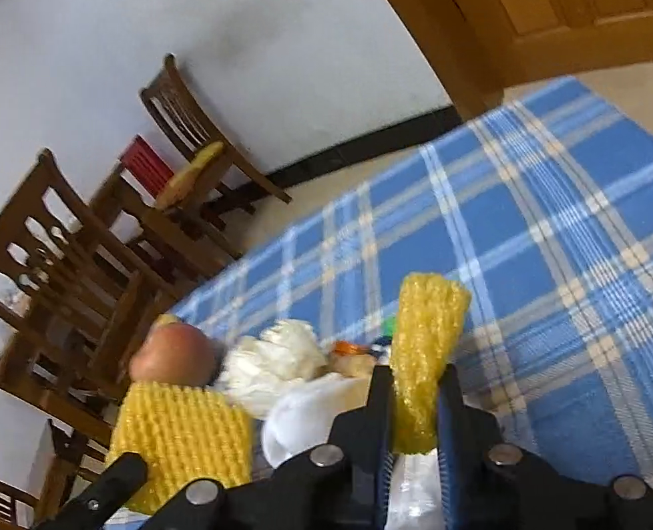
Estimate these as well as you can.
Operator: Hey, which is nearer the camera, the pale plastic-looking scrap near (413, 518) or the point at (261, 230)?
Robot: The pale plastic-looking scrap near (413, 518).
Operator: distance from the pale plastic-looking scrap near (413, 518) to the point at (348, 516)?
Robot: Approx. 8.2 centimetres.
Operator: Need the farther of the point at (468, 133) and the point at (171, 168) from the camera.
Robot: The point at (171, 168).
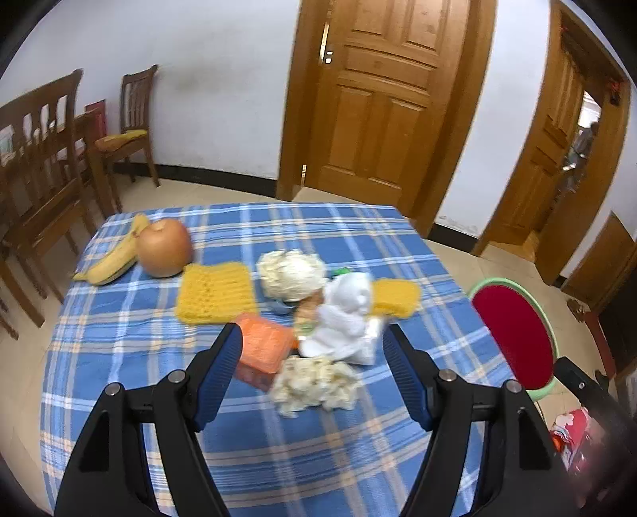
Operator: Hey, which is nearer the camera, the pale shaggy ball near (291, 273) or the crumpled cream tissue wad near (315, 384)?
Robot: The crumpled cream tissue wad.
Operator: distance from the yellow knitted square near (217, 292) to the orange packet near (265, 342)?
Robot: Approx. 9.0 centimetres.
Operator: Need the farther of the yellow knitted square near (217, 292) and the orange packet near (265, 342) from the camera.
Robot: The yellow knitted square.
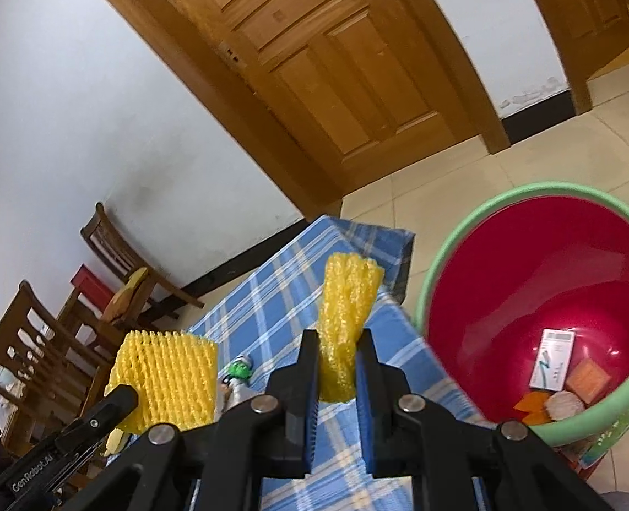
Operator: Hey, which is nearer the camera, the point at (393, 52) or the point at (84, 291)?
Robot: The point at (393, 52).
Operator: distance from the small white box near (553, 359) to the point at (243, 8)?
Robot: Approx. 158.6 centimetres.
Operator: Need the farther of the point at (603, 267) and the small white box near (553, 359) from the camera.
Robot: The small white box near (553, 359).
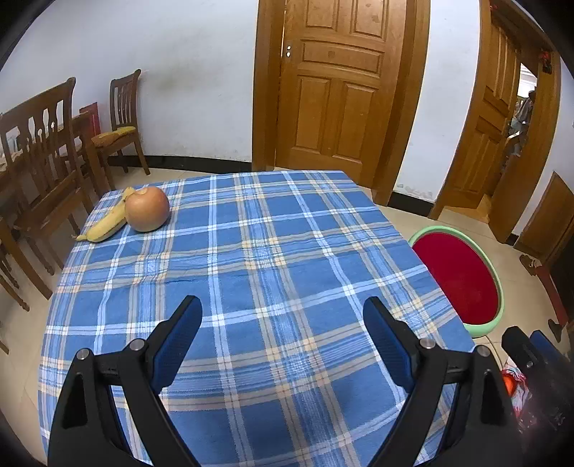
Operator: Hey, which is nearer the camera, the round brownish fruit near (147, 209) or the point at (210, 215)?
Robot: The round brownish fruit near (147, 209).
Operator: distance from the banana peel near (106, 224) to the blue plaid counter near (272, 251)?
Robot: Approx. 26.6 centimetres.
Operator: Need the farther of the blue plaid counter near (272, 251) and the point at (423, 397) from the camera.
Robot: The blue plaid counter near (272, 251).
